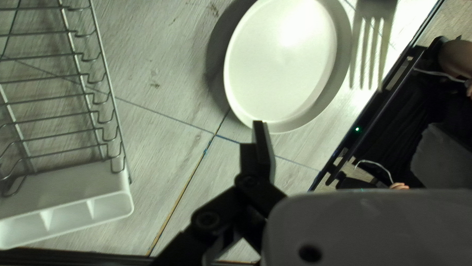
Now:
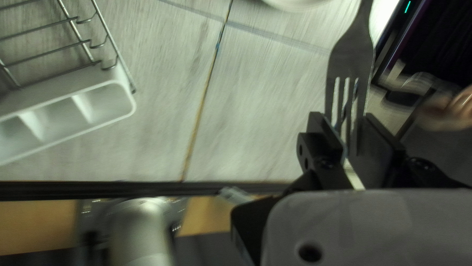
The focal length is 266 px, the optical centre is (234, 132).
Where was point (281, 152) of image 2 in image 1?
hidden
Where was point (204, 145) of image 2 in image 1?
[177, 226]
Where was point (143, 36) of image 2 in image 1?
[147, 141]
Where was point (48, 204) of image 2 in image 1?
out of view
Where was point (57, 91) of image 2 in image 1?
[74, 191]
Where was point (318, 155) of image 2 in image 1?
on the gripper
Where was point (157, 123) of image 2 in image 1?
[141, 205]
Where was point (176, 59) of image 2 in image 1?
[169, 158]
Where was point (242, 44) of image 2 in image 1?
[225, 151]
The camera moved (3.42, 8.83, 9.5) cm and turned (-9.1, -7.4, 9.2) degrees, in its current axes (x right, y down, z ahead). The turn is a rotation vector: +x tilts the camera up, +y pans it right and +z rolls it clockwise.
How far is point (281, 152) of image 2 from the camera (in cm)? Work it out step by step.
Same point in image 1: hidden, so can't triangulate
Estimated depth ≈ 56.0 cm
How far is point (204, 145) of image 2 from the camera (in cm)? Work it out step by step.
Same point in image 1: (177, 226)
Lens distortion: small
With the camera's turn undone = (177, 226) rotated by (9.1, 7.4, -9.2) degrees = (225, 184)
Shift in y = 184 - 145 = 39 px
Pixels from centre = 184 - 132 = 52 px
Depth = (focal length * move down - pixels from centre * move ahead) / shift = (266 * 8.83 - 52 * 9.5) / 39 = (2348.78 - 494) / 39 = 1854.78 / 39 = 47.6 cm
